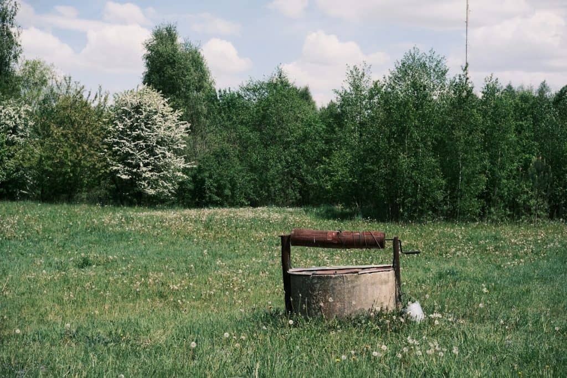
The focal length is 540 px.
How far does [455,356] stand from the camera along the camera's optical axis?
5.66m

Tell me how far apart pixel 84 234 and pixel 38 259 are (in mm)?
4906

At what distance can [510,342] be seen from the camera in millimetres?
6254

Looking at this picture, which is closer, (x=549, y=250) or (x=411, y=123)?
(x=549, y=250)

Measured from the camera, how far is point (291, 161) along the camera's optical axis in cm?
4322

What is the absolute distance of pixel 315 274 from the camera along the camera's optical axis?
23.3ft

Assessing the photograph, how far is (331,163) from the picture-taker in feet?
120

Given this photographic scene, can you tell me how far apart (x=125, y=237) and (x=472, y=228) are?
47.6ft

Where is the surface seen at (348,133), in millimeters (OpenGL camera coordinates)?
(4882, 4196, -40656)

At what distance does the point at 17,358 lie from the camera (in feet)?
18.5

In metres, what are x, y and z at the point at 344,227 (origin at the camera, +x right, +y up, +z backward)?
(2.64, -1.65, -23.36)

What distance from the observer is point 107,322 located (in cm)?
806

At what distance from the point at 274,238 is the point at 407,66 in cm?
3596

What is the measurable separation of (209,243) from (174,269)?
14.8ft

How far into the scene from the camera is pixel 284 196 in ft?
141

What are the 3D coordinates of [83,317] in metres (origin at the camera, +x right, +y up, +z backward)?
(-3.21, -2.06, -8.70)

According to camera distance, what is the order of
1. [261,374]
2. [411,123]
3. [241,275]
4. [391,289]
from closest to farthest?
[261,374]
[391,289]
[241,275]
[411,123]

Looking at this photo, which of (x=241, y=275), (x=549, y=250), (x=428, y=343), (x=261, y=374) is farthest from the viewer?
(x=549, y=250)

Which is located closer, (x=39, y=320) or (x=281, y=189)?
(x=39, y=320)

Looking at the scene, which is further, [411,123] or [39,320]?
[411,123]

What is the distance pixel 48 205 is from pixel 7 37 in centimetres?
2150

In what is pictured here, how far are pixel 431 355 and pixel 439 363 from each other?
240 millimetres

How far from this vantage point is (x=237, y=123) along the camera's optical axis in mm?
46688
